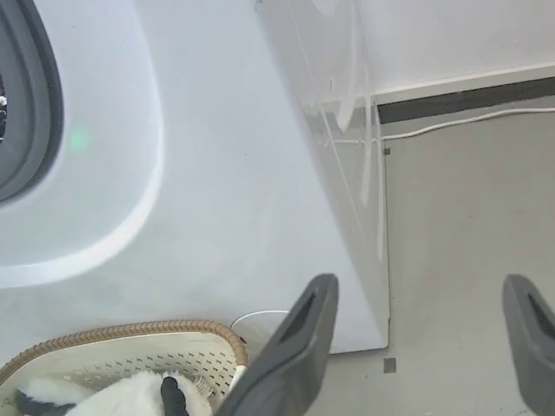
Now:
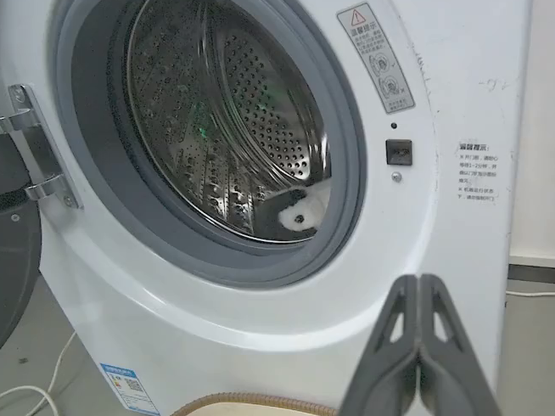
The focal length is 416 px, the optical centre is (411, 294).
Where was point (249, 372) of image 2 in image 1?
[57, 312]
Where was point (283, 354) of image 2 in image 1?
[76, 280]
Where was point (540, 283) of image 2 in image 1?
[421, 118]
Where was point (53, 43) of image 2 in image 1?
out of view
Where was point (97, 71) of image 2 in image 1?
out of view
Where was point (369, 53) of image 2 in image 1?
out of view
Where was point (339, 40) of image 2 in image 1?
out of view
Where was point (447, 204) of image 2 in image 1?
out of view
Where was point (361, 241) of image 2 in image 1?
[75, 92]
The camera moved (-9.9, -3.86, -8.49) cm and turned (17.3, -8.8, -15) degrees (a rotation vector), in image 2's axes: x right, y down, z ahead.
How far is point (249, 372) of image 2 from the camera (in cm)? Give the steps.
Match in image 1: (57, 312)
Lens distortion: too large to triangulate
Estimated depth ≈ 55.6 cm
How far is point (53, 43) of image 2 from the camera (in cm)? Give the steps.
Match in image 1: out of view, so can't triangulate
Estimated depth ≈ 39.7 cm
